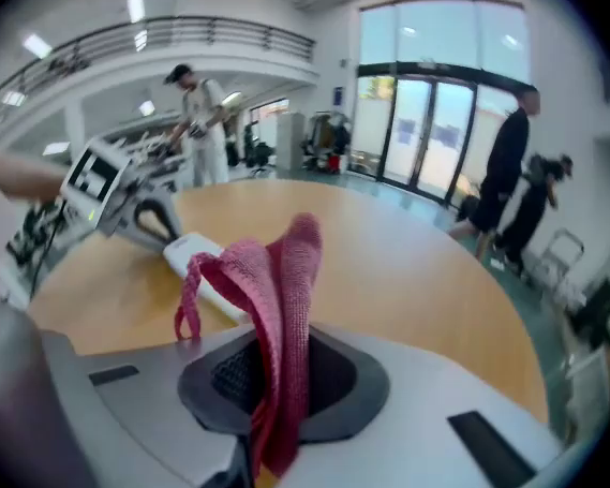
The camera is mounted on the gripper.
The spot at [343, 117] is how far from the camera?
329.7cm
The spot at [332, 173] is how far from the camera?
414.8cm
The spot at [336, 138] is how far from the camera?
356.4cm
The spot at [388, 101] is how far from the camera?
276.6cm
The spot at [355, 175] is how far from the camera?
424.4cm
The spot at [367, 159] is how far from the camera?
382.5cm
